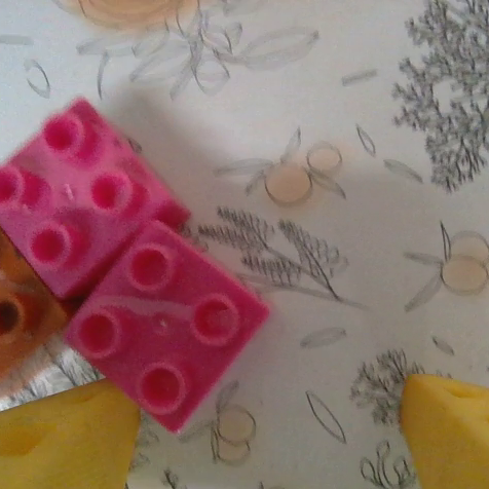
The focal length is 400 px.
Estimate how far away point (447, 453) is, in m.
0.07
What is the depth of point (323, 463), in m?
0.09
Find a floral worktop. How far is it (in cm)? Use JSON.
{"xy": [367, 150], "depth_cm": 10.1}
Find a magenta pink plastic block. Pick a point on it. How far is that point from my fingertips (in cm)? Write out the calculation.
Where the fingertips would meet: pixel (272, 394), depth: about 9.3 cm
Magenta pink plastic block: pixel (166, 325), depth: about 8.0 cm
Ahead = object depth - fingertip depth = 8.0 - 9.3 = -1.3 cm
Right of the fingertips: about -2.1 cm
Down from the fingertips: about -1.9 cm
Straight-line distance = sqrt(ahead^2 + right^2 + down^2) = sqrt((-1.3)^2 + (-2.1)^2 + (-1.9)^2) = 3.1 cm
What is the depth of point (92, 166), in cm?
8.4
